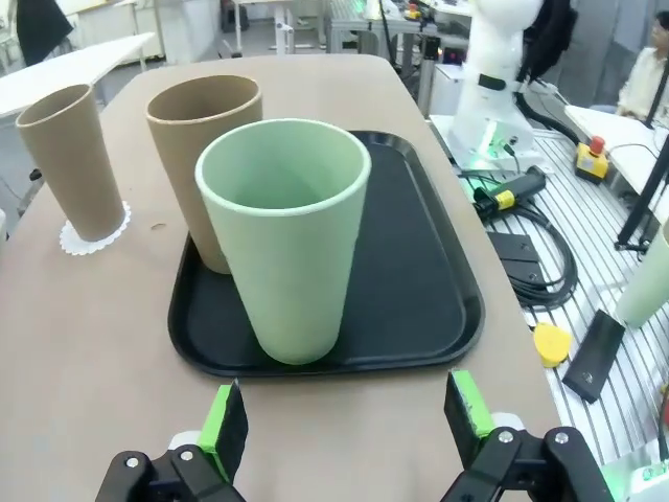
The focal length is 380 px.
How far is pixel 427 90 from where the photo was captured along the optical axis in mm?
2262

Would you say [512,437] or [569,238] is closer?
[512,437]

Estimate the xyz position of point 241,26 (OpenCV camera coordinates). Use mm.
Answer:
(-1105, -2700, 3849)

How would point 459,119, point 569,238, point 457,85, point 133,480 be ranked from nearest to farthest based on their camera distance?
point 133,480 < point 569,238 < point 459,119 < point 457,85

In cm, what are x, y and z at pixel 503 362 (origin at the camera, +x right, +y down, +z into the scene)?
(13.8, 8.9, 28.1)

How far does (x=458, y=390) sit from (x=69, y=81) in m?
1.22

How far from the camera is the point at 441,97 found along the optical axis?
2.01 meters

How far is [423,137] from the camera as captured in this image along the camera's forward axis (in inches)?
20.43

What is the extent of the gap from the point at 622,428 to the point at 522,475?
45.4cm

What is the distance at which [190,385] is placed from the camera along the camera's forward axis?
26.1cm

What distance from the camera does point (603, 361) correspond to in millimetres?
411

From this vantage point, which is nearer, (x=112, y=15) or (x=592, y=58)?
(x=592, y=58)

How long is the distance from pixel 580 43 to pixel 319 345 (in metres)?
4.02

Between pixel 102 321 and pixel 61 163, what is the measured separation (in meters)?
0.15

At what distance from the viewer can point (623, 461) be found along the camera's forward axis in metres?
0.31

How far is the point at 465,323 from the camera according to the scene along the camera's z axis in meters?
0.30

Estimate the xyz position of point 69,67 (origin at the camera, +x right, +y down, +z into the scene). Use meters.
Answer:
(-0.895, -0.629, 0.937)

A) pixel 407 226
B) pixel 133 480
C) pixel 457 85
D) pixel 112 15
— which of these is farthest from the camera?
pixel 112 15

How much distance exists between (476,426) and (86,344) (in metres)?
0.32

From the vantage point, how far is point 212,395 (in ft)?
0.84

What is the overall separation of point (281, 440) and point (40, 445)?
20.2cm

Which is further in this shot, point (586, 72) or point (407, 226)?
point (586, 72)

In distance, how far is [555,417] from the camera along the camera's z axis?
24.3 centimetres
